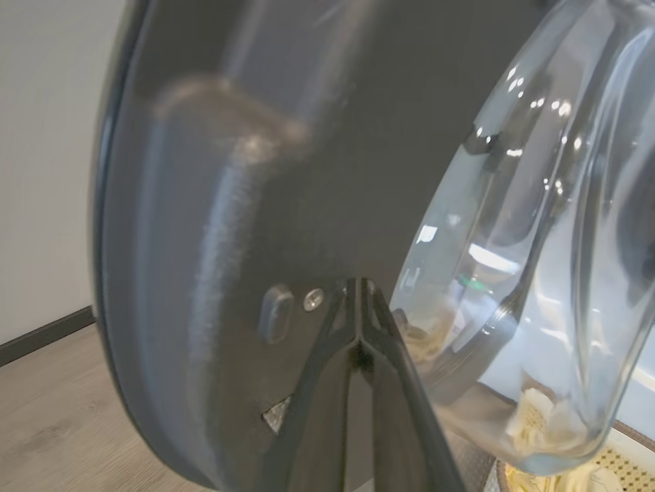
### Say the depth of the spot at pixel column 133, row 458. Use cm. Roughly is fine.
Somewhere near 56 centimetres.

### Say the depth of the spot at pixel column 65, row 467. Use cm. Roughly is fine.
Somewhere near 54 centimetres.

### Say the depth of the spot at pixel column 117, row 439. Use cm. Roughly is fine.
Somewhere near 58 centimetres.

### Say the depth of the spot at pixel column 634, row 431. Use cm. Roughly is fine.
Somewhere near 42 centimetres.

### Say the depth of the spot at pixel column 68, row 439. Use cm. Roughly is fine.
Somewhere near 58 centimetres.

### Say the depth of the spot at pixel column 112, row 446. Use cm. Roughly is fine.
Somewhere near 57 centimetres.

